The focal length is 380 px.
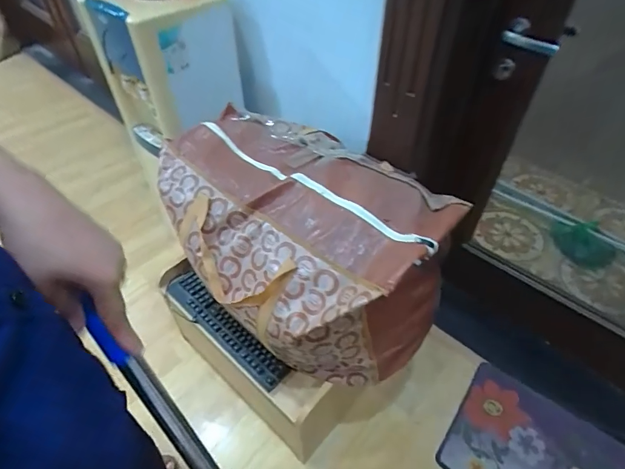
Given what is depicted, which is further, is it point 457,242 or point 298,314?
point 457,242

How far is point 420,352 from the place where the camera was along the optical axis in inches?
51.02

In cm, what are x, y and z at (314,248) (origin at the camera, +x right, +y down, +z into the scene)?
(0.3, 2.8, 74.4)

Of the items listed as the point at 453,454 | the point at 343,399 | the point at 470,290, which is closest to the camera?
the point at 453,454

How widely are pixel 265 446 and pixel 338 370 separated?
474 millimetres

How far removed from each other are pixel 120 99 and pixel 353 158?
0.812m

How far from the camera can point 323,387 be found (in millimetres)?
901

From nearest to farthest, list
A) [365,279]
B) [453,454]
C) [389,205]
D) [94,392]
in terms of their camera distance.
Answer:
1. [94,392]
2. [365,279]
3. [389,205]
4. [453,454]

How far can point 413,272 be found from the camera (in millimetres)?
756

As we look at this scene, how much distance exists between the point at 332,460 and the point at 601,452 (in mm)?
769

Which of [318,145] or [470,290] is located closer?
[318,145]

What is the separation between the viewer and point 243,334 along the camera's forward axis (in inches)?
39.51

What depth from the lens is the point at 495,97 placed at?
108.8cm

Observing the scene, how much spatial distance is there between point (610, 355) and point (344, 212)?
1140 millimetres

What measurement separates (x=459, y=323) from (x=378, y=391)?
1.620 ft

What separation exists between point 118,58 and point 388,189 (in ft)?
2.777

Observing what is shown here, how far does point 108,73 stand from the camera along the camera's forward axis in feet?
3.730

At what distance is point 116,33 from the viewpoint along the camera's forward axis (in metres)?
1.000

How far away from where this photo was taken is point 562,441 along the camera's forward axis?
111.4 cm

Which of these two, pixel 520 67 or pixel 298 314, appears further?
pixel 520 67

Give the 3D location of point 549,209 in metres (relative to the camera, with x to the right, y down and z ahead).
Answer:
(1.095, -0.116, 1.770)

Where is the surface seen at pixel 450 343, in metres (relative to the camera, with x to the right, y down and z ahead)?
(0.473, 0.375, 1.316)

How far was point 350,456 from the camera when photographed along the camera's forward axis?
3.632ft
